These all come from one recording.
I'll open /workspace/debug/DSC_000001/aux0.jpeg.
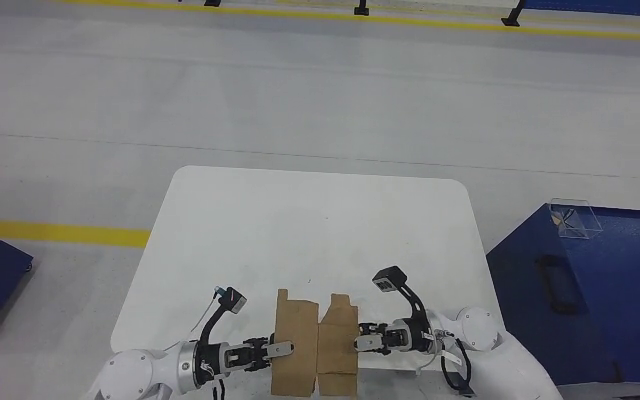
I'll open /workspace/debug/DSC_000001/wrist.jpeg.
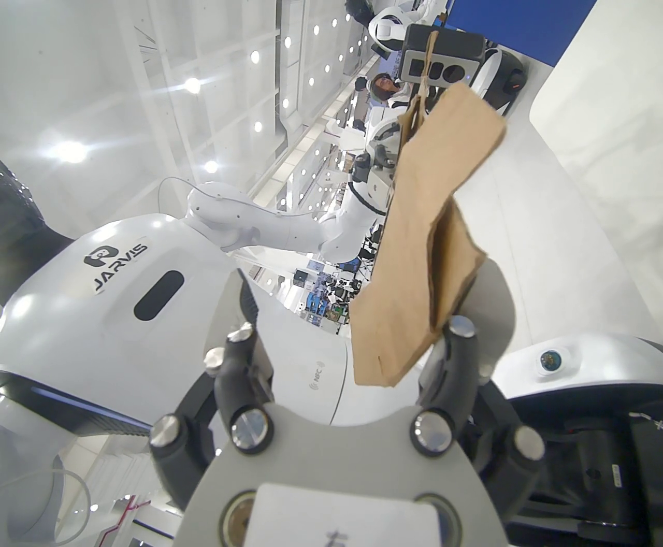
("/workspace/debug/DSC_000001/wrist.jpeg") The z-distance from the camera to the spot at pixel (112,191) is 3.269 m.
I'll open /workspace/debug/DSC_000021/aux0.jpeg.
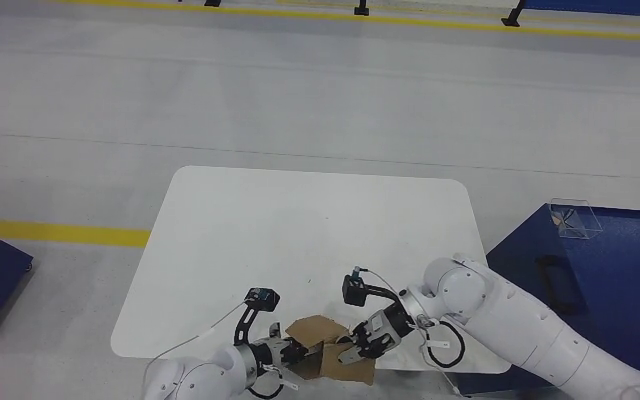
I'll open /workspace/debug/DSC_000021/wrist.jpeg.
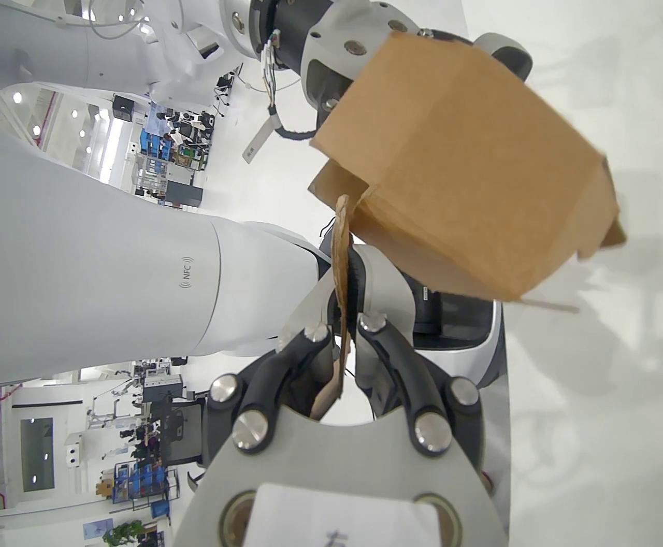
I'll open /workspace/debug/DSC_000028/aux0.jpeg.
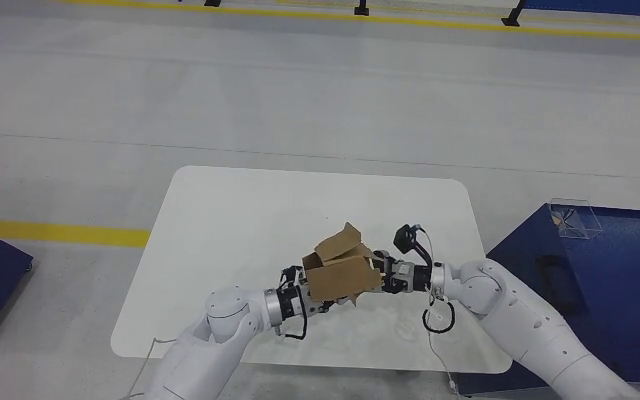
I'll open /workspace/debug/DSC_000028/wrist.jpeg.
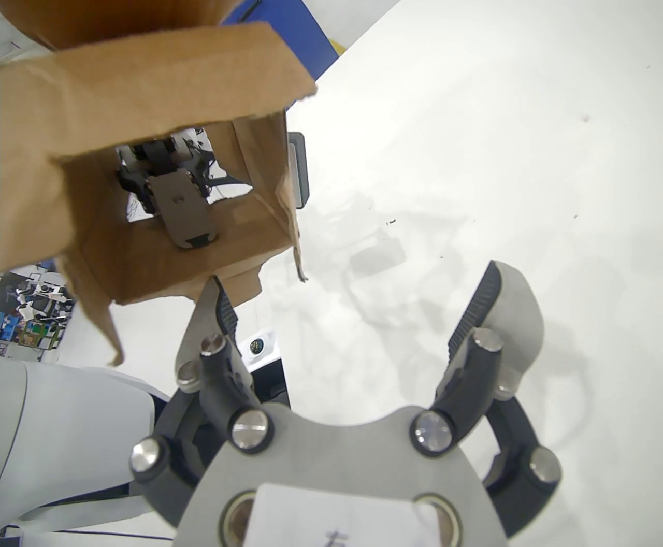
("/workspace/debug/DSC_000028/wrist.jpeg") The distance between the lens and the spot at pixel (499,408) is 0.073 m.
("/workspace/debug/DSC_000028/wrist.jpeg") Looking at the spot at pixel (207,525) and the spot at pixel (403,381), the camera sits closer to the spot at pixel (207,525).
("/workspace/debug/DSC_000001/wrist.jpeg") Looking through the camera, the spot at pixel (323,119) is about 6.866 m away.
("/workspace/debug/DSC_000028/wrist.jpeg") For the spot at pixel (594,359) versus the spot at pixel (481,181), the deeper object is the spot at pixel (481,181).
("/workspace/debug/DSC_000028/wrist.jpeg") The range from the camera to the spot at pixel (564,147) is 0.224 m.
